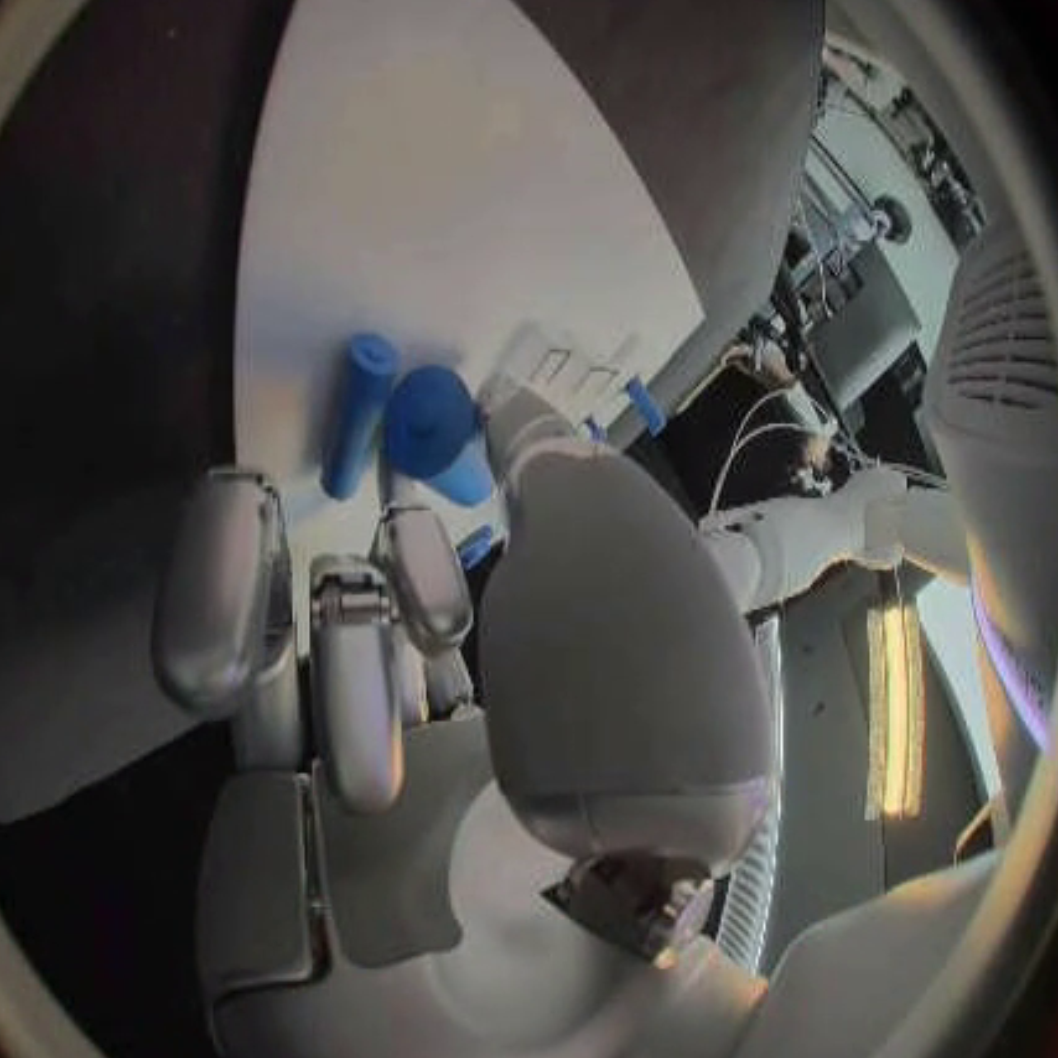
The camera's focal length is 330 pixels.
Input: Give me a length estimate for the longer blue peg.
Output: 4.7 centimetres.
